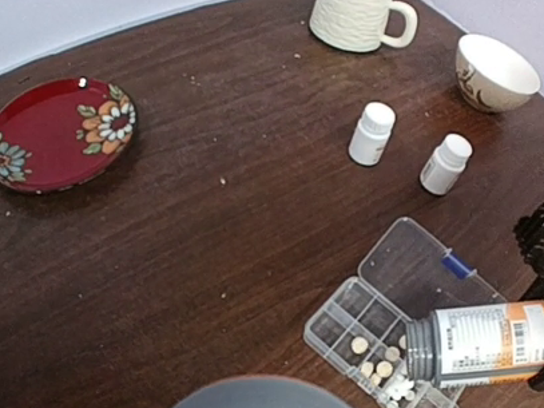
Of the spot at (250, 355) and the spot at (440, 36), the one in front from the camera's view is the spot at (250, 355).
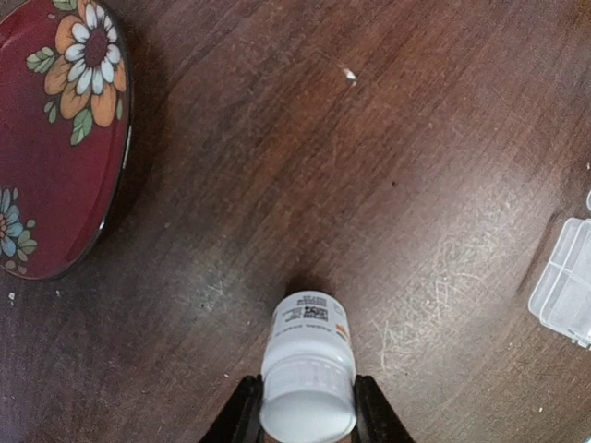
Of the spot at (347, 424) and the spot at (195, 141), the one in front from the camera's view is the spot at (347, 424).
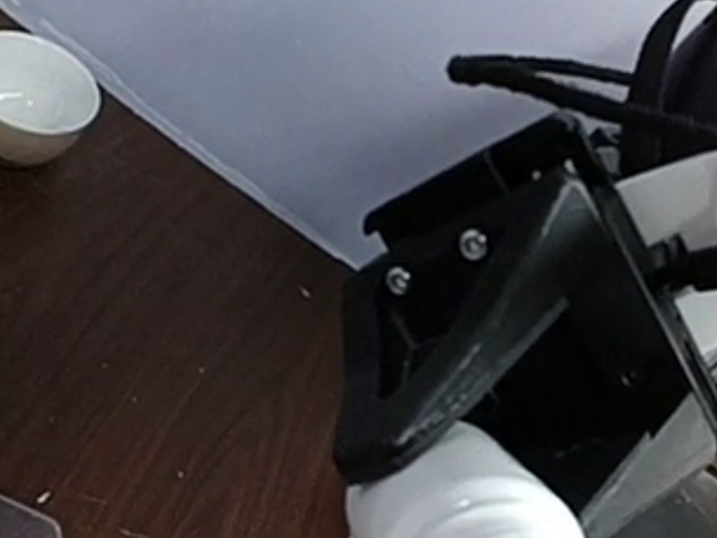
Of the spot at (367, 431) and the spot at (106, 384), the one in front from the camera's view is the spot at (367, 431).
